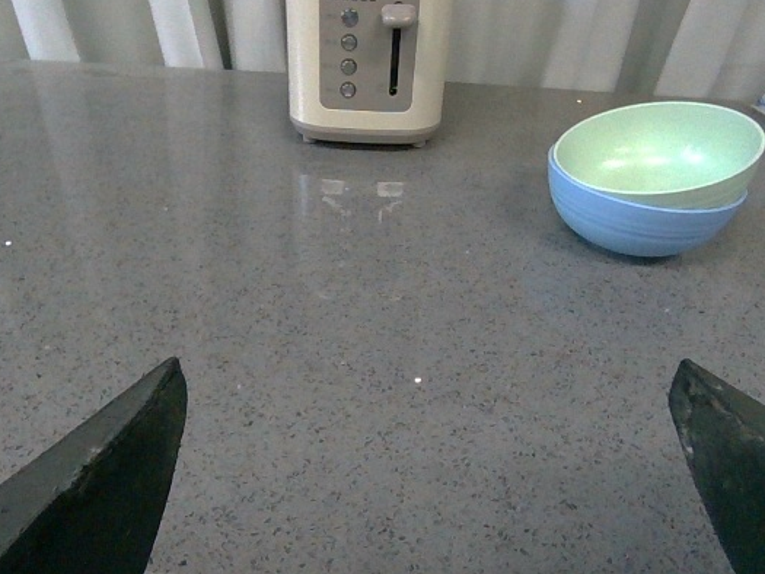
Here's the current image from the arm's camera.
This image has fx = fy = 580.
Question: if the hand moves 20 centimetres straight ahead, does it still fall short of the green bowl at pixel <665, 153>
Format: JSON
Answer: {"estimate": true}

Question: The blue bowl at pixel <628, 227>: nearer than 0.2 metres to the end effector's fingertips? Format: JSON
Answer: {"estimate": false}

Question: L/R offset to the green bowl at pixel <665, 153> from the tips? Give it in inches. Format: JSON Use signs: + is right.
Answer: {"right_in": 9.0}

